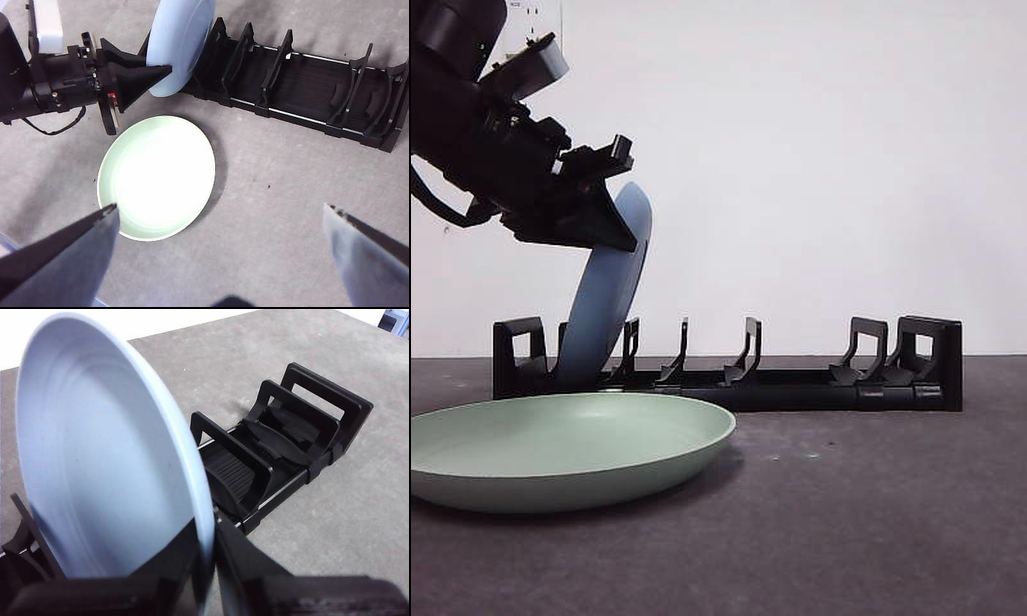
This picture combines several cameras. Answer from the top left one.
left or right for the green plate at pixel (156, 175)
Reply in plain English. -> For alignment with the green plate at pixel (156, 175), the direction of travel is left.
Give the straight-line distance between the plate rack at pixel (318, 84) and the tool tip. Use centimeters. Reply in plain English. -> The plate rack at pixel (318, 84) is located 42.1 centimeters from the end effector's fingertips.
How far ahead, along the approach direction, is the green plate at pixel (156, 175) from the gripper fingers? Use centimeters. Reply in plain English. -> The remaining forward travel before the fingers are even with the green plate at pixel (156, 175) is 37.4 centimeters.
